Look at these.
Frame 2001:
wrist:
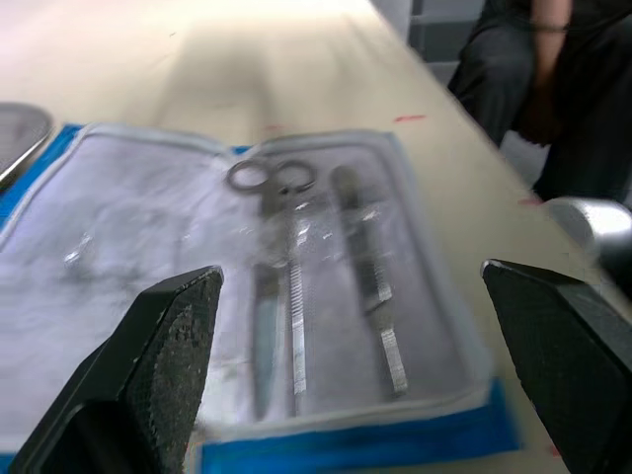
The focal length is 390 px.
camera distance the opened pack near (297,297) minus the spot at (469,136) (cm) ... -9
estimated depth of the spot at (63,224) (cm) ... 15
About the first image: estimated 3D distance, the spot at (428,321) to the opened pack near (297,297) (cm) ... 4
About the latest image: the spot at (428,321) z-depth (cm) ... 13
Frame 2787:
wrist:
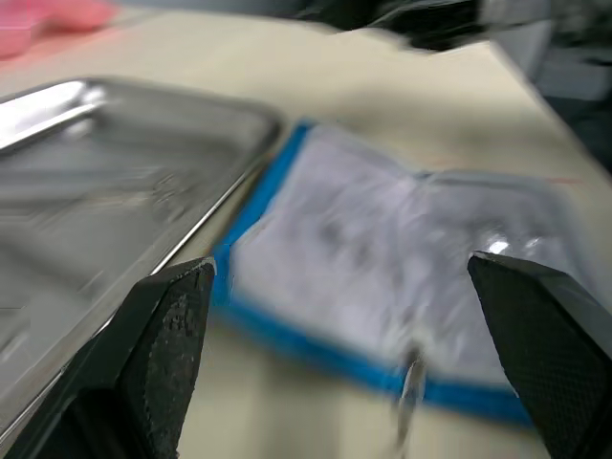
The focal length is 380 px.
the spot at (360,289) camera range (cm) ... 16
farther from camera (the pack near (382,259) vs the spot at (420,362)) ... pack near (382,259)
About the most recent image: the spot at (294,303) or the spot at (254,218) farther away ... spot at (254,218)
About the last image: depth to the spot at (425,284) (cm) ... 17
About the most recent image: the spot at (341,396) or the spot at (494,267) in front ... spot at (494,267)
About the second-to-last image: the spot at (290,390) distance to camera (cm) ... 11
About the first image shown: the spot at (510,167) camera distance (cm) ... 21
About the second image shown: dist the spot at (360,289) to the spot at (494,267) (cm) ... 8
